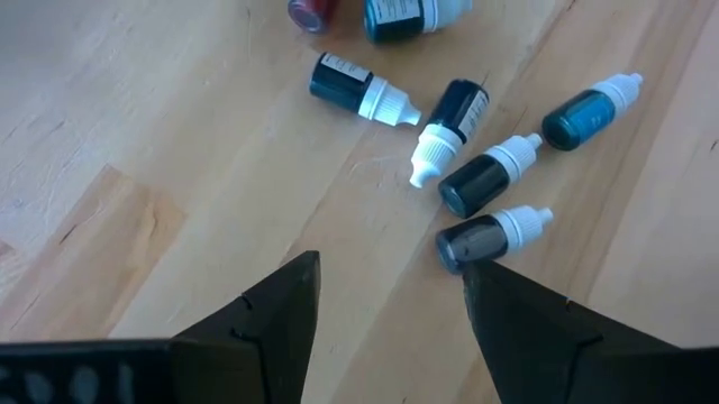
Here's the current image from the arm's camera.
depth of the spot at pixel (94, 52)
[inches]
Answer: Depth: 6.4in.
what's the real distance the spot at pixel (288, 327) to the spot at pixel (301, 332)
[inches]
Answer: Straight line: 0.5in.
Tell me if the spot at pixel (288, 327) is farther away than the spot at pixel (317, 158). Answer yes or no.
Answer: no
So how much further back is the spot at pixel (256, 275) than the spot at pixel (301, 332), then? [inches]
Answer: 2.8in more distance.
